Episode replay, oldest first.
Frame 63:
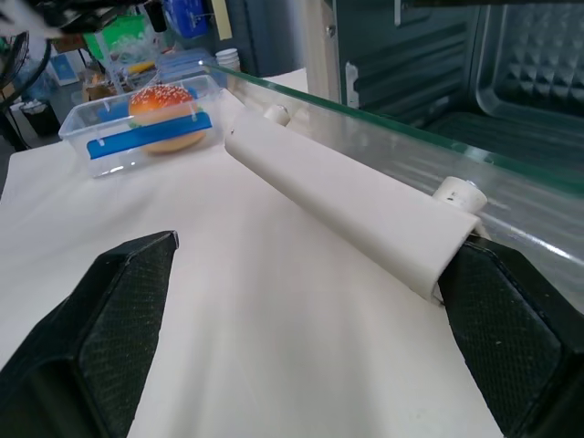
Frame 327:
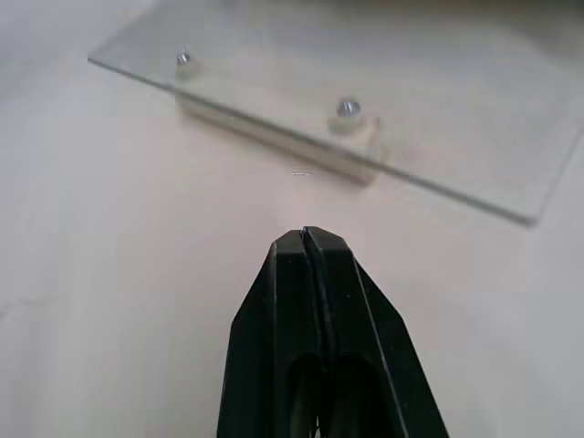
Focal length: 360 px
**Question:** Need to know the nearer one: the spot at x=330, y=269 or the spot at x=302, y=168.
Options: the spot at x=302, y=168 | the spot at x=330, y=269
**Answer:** the spot at x=330, y=269

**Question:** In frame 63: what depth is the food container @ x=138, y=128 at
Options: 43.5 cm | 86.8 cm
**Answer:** 43.5 cm

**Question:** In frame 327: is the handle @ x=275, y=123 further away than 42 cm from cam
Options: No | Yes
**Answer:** No

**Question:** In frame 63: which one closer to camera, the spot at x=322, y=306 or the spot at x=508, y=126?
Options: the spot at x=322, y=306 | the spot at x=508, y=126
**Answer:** the spot at x=322, y=306

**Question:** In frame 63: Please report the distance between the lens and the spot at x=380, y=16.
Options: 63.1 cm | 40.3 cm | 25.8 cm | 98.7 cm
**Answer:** 25.8 cm

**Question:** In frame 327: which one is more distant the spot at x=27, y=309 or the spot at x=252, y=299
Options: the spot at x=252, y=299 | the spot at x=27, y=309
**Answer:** the spot at x=27, y=309

